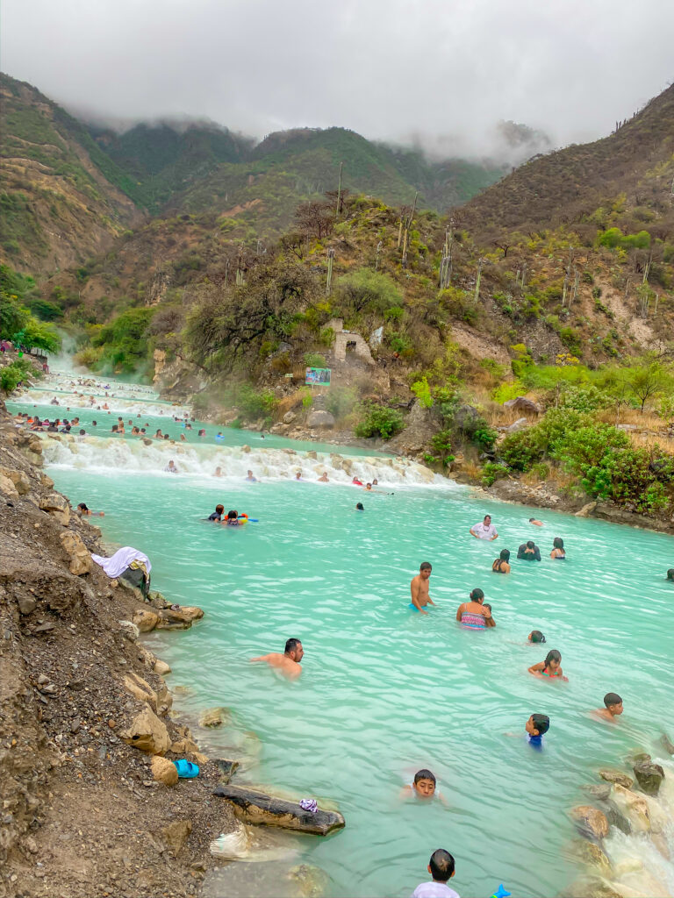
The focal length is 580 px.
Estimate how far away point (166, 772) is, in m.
3.869
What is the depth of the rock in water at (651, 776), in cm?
504.3
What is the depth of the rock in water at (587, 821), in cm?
446.5
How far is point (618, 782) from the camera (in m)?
5.086
